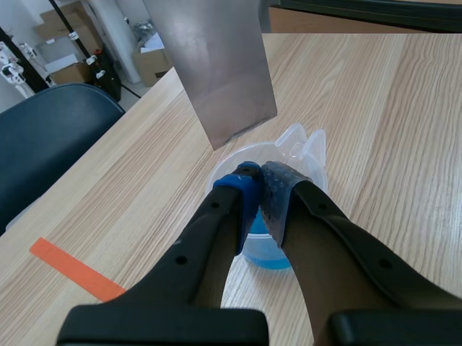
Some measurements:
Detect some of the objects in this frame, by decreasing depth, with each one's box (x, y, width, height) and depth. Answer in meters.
- cardboard box: [132, 45, 41, 41]; 2.019 m
- cardboard box: [52, 63, 41, 21]; 1.857 m
- dark blue chair: [0, 84, 124, 151]; 0.470 m
- orange tape strip: [30, 238, 96, 64]; 0.293 m
- clear plastic measuring cup: [206, 123, 122, 146]; 0.235 m

